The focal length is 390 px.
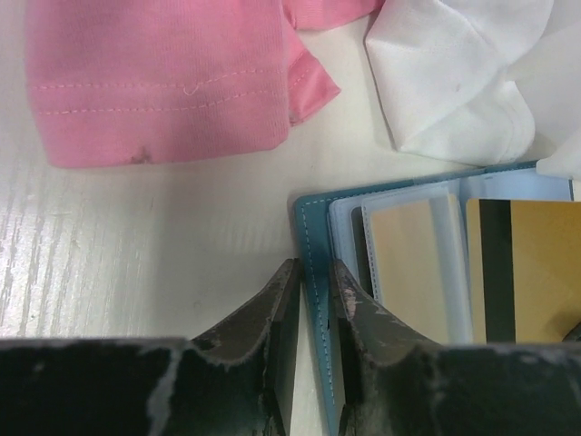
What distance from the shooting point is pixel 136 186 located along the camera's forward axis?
132 mm

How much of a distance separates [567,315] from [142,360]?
0.15 metres

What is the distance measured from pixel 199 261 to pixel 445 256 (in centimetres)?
10.7

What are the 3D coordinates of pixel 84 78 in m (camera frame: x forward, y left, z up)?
(0.101, 0.051, 0.035)

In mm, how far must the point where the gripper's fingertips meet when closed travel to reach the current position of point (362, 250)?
24

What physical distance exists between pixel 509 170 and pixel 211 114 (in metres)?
0.15

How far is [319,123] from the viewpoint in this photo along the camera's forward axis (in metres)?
0.16

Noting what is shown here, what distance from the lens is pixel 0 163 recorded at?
11.8 cm

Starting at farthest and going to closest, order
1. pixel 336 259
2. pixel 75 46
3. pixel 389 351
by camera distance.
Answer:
pixel 336 259 > pixel 75 46 > pixel 389 351

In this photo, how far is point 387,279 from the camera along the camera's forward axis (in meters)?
0.16

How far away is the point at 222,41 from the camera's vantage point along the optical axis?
0.324ft

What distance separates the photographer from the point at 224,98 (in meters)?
0.11

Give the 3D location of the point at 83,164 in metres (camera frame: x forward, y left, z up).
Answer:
(0.112, 0.057, 0.015)

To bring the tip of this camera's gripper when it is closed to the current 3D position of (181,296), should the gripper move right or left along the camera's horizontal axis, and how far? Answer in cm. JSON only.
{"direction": "left", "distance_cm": 4.6}

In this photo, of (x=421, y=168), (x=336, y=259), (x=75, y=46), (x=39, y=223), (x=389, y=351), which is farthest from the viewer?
(x=421, y=168)

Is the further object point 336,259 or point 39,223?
point 336,259

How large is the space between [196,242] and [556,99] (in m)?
0.17

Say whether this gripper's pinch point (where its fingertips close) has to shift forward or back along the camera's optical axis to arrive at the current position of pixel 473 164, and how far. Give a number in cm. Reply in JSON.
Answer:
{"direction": "forward", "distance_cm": 3.6}

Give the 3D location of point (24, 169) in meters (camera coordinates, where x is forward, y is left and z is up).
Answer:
(0.121, 0.078, 0.014)

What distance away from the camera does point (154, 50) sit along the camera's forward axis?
96 millimetres

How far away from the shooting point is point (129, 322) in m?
0.13

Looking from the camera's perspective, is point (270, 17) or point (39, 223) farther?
point (39, 223)

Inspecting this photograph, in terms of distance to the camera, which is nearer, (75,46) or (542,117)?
(75,46)

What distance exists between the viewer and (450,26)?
154 mm

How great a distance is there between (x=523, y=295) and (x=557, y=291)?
0.01m

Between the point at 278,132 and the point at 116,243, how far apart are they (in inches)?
2.50

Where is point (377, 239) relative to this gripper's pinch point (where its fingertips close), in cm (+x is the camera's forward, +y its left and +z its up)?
(1.2, -2.8, 1.0)
